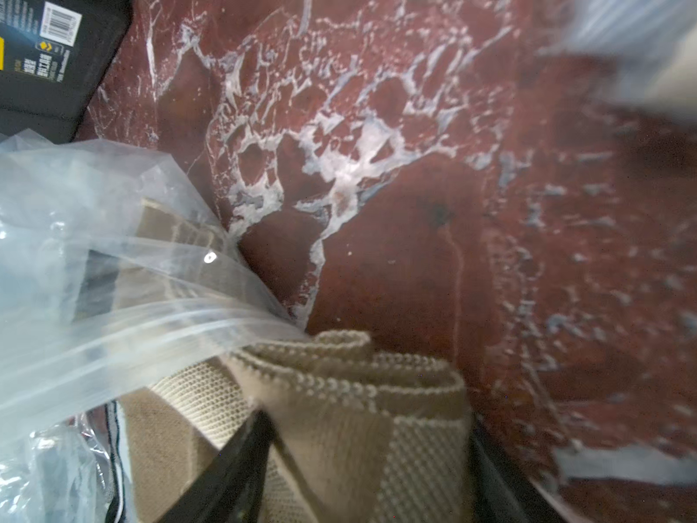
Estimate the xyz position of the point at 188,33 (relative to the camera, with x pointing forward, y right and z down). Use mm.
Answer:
(193, -104, -138)

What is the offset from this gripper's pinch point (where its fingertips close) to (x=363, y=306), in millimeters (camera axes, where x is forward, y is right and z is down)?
(28, 2, -32)

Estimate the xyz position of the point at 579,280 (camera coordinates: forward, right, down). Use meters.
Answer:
(0.076, 0.062, 0.005)

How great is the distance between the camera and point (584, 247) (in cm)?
7.5

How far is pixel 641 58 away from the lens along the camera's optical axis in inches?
2.54

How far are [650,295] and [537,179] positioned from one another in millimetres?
37

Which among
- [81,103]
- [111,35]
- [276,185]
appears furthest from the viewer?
[81,103]

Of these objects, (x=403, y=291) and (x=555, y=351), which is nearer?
(x=555, y=351)

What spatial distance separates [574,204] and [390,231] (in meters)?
0.057

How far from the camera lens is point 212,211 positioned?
0.194m

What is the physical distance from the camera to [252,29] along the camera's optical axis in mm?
152

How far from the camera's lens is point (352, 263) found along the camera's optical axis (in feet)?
0.409

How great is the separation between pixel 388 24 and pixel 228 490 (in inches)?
5.48

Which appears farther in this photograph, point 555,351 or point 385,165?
point 385,165

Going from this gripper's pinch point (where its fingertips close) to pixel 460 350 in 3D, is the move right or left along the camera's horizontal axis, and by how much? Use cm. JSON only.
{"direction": "right", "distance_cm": 3.4}

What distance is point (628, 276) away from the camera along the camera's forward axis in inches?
2.75

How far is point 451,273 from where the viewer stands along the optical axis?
0.098m

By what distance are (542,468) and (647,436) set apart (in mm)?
28

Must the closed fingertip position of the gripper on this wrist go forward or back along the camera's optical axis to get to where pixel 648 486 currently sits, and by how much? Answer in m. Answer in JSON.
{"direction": "back", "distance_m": 0.024}

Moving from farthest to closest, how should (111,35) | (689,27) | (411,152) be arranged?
1. (111,35)
2. (411,152)
3. (689,27)

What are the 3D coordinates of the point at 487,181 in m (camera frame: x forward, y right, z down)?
(0.088, 0.043, -0.023)

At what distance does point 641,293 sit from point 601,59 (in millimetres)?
54

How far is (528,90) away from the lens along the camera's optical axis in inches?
3.11

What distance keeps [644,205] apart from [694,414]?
0.152ft

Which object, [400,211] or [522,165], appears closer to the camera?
[522,165]

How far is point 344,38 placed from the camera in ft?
0.381

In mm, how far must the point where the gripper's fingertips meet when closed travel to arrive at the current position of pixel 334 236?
70
